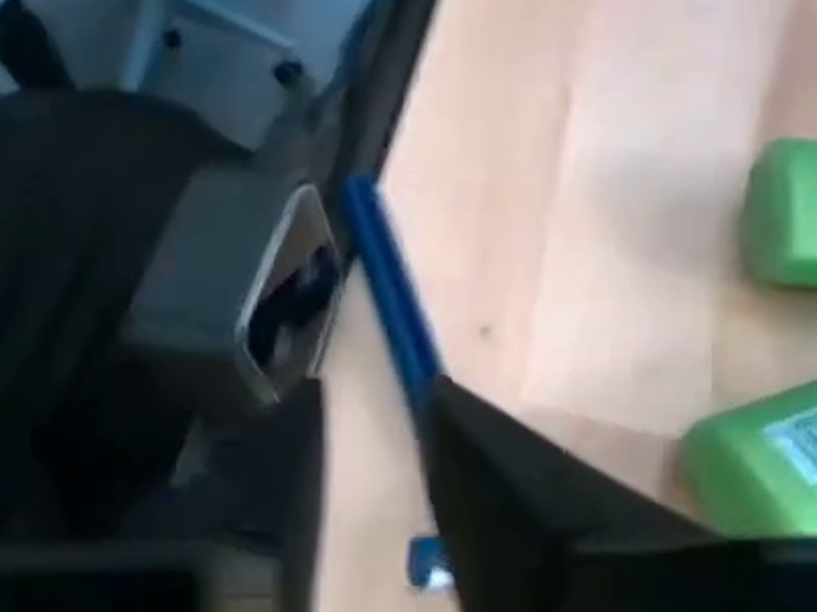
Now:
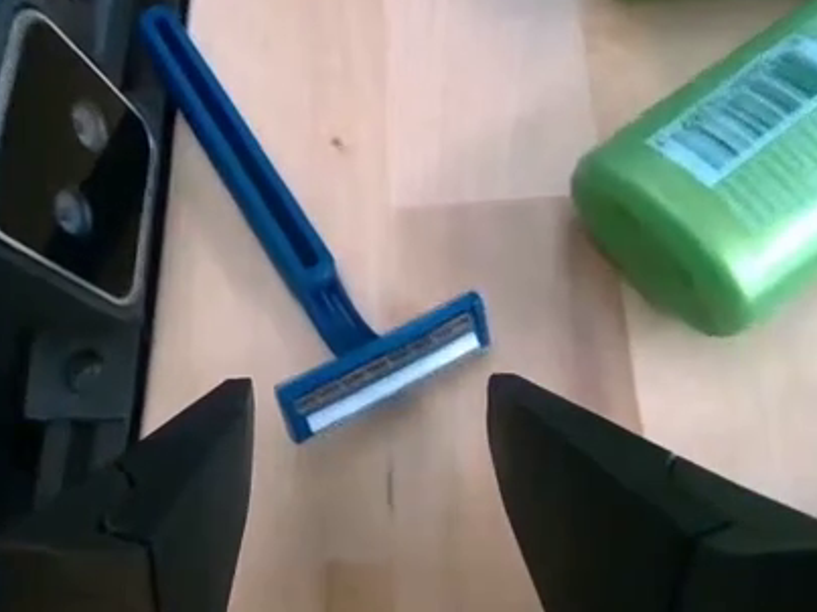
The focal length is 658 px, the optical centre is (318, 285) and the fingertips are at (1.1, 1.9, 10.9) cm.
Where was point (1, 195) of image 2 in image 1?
[252, 325]
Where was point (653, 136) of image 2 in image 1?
[768, 426]
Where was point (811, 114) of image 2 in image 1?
out of view
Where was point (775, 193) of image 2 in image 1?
out of view
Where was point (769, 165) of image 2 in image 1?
out of view
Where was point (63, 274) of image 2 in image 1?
[264, 390]
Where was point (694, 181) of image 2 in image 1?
[796, 474]
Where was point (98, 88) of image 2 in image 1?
[323, 242]
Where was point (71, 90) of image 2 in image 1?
[308, 242]
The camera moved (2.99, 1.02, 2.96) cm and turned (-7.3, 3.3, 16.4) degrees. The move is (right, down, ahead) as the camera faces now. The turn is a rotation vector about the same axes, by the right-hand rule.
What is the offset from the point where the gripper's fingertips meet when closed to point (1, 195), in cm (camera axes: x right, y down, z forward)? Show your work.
Match in image 1: (252, 325)
Lens distortion: small
With the camera's turn undone = (252, 325) rotated by (7.3, -3.3, -16.4) degrees = (216, 265)
Disparity in x = 216 − 1 = 215 px
Pixels from centre = 216 − 318 = -102 px
Depth = (focal length × move right − pixels from centre × move ahead) ÷ disparity = (658 × 2.99 − (-102) × 2.96) ÷ 215 = (1967.42 − (-301.92)) ÷ 215 = 2269.34 ÷ 215 = 10.6 cm
Right of the camera = (x − centre x) × depth ÷ focal length = (1 − 318) × 10.6 ÷ 658 = -5.1 cm
Down from the camera = (y − centre y) × depth ÷ focal length = (195 − 285) × 10.6 ÷ 658 = -1.4 cm
Offset = (right, down, depth) − fingertips = (-5.1, -1.4, 10.6) − (1.1, 1.9, 10.9) = (-6.2, -3.3, -0.3) cm
Between the fingers? no
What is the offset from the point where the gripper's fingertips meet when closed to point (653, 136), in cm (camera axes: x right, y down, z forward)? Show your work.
Match in image 1: (768, 426)
Lens distortion: small
With the camera's turn undone = (768, 426) rotated by (7.3, -3.3, -16.4) degrees = (721, 217)
Disparity in y = 217 − 136 = 81 px
Pixels from centre = 217 − 285 = -68 px
Depth = (focal length × move down − pixels from centre × move ahead) ÷ disparity = (658 × 1.02 − (-68) × 2.96) ÷ 81 = (671.16 − (-201.28)) ÷ 81 = 872.44 ÷ 81 = 10.8 cm
Right of the camera = (x − centre x) × depth ÷ focal length = (653 − 318) × 10.8 ÷ 658 = 5.5 cm
Down from the camera = (y − centre y) × depth ÷ focal length = (136 − 285) × 10.8 ÷ 658 = -2.4 cm
Offset = (right, down, depth) − fingertips = (5.5, -2.4, 10.8) − (1.1, 1.9, 10.9) = (4.4, -4.3, -0.1) cm
Between the fingers? no
